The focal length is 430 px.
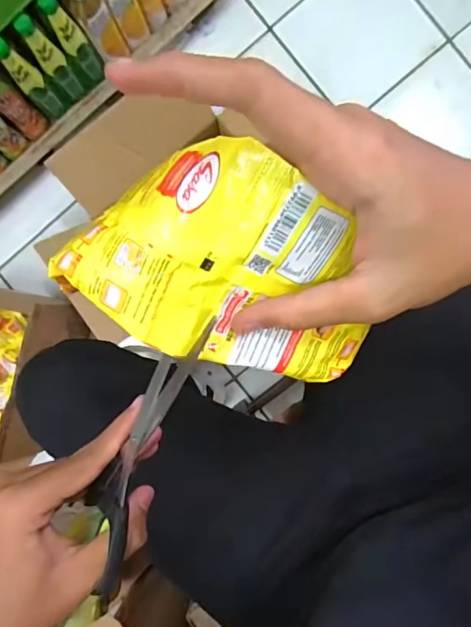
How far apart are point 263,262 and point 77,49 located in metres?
0.946

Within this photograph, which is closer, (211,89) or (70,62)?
(211,89)

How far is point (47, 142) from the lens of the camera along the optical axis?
1.046 metres

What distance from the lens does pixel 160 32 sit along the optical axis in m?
1.036

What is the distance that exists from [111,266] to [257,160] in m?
0.076

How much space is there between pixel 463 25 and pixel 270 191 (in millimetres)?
1259

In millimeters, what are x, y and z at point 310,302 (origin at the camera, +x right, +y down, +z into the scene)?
(33, -4, 190)

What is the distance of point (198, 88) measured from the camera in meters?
0.148

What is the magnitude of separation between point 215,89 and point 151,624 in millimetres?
908

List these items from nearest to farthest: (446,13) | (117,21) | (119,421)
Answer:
1. (119,421)
2. (117,21)
3. (446,13)

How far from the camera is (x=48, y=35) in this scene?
3.013 ft

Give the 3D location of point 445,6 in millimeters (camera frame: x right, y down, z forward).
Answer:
(516, -744, 1128)

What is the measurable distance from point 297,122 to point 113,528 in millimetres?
217

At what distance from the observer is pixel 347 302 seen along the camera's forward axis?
186mm

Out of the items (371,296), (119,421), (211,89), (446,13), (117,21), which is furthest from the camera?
(446,13)

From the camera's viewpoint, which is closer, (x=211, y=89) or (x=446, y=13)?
(x=211, y=89)

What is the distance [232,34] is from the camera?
1.135m

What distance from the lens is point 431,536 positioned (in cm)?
30.4

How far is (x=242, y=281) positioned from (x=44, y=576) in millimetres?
189

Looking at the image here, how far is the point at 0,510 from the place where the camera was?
0.717 feet

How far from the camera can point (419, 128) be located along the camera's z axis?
116.3 cm

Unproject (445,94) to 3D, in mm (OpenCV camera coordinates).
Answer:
(518, -532, 1113)
